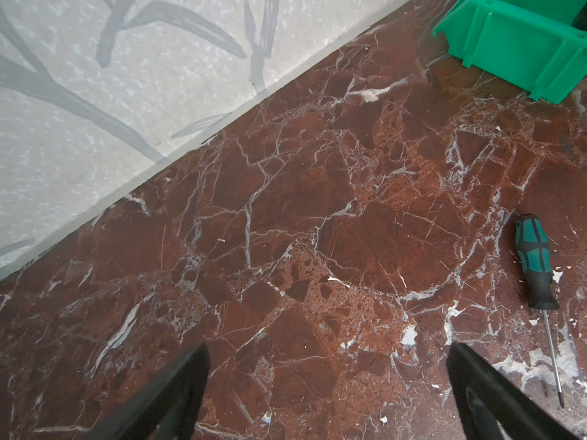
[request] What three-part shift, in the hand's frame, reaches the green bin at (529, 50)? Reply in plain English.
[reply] Along the gripper's own axes, the green bin at (529, 50) is offset from the fingertips by 0.220 m to the right, 0.120 m up and 0.249 m forward.
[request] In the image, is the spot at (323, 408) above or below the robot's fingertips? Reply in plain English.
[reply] The spot at (323, 408) appears below the robot's fingertips in the image.
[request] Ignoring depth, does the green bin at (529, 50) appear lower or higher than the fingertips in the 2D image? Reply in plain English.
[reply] The green bin at (529, 50) is higher in the 2D image.
